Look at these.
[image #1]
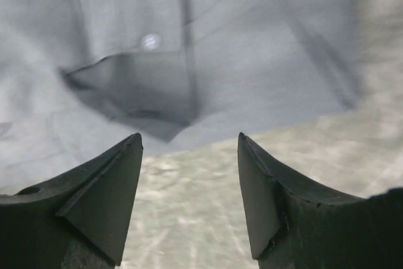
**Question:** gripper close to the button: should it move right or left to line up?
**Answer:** Left

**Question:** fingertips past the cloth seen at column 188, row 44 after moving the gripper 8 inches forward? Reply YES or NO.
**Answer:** YES

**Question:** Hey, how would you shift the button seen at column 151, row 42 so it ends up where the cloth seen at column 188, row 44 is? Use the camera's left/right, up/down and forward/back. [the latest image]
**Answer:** 1.3 inches right, 0.1 inches down, 0.4 inches back

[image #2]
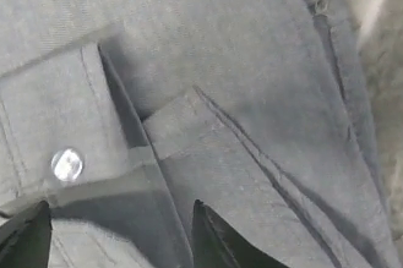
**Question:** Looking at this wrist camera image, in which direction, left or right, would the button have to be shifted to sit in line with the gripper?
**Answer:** Right

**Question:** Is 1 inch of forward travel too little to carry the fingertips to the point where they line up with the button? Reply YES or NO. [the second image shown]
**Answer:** YES

